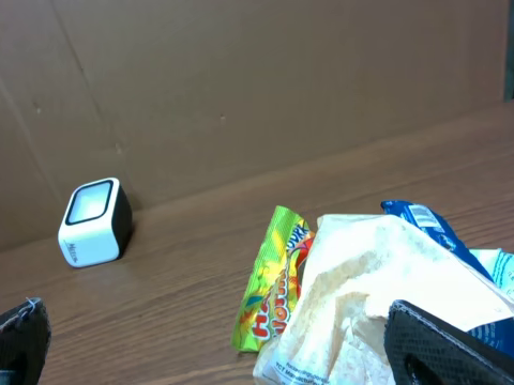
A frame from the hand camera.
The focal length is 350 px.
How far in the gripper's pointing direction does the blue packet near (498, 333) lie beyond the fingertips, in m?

0.067 metres

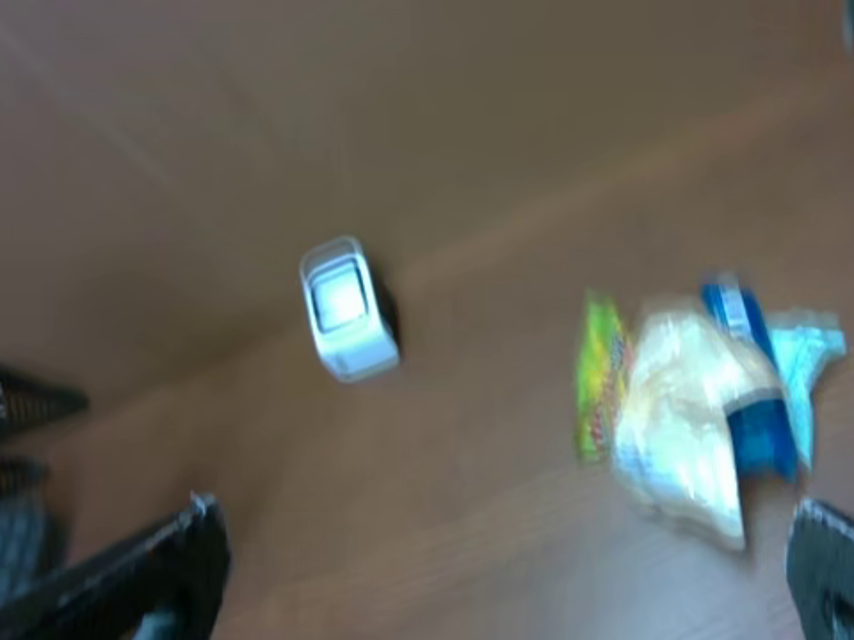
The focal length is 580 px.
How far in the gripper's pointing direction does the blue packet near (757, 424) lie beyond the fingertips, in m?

0.294 metres

